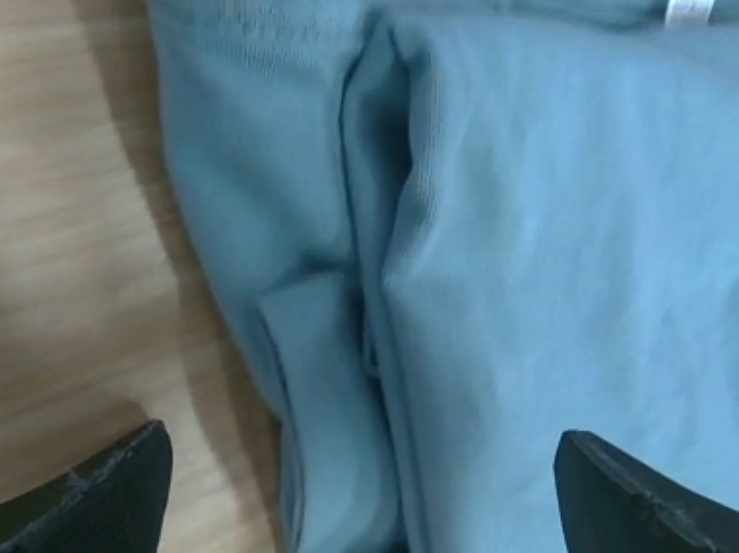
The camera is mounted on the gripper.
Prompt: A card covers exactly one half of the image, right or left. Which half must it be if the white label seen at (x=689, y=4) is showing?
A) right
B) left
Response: B) left

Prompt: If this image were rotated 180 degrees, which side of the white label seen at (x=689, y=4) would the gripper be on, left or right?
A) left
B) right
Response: B) right

